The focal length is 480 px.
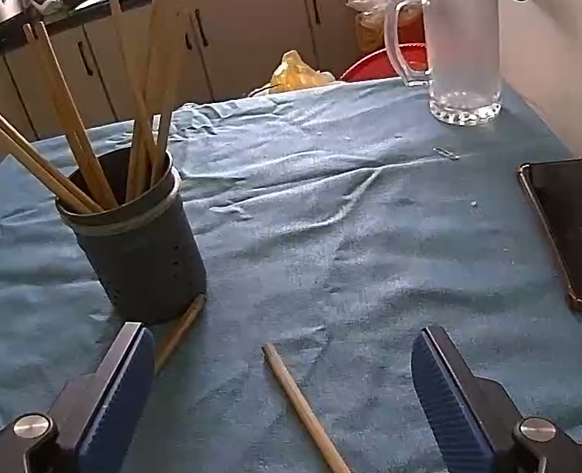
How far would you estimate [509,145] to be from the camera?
42.8 cm

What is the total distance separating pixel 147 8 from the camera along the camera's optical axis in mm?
1367

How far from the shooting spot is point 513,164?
0.40 metres

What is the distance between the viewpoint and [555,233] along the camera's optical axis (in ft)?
1.04

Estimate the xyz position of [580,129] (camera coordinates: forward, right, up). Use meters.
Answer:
(0.556, 0.395, 0.139)

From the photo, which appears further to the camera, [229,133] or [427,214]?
[229,133]

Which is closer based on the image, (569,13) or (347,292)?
(347,292)

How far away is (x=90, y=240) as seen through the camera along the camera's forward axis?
0.28 m

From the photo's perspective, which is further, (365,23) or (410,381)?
(365,23)

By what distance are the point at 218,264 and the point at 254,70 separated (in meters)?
1.28

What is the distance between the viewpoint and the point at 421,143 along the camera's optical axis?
1.493 ft

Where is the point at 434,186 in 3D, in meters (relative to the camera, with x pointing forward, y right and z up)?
(0.400, 0.124, 0.042)

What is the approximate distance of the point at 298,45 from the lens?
146.0 centimetres

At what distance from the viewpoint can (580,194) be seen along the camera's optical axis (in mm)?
338

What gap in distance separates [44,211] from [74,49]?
1.23 m

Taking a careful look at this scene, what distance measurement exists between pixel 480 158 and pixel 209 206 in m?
0.26

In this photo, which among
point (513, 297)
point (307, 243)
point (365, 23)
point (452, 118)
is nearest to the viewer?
point (513, 297)

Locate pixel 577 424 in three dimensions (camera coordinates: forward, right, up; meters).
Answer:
(0.211, 0.154, -0.104)

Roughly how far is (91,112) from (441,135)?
4.841 feet

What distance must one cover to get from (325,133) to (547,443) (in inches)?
18.19

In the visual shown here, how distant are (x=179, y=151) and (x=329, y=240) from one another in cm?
24.5

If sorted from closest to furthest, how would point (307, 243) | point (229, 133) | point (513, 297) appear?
point (513, 297) → point (307, 243) → point (229, 133)

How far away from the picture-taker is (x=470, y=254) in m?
0.33
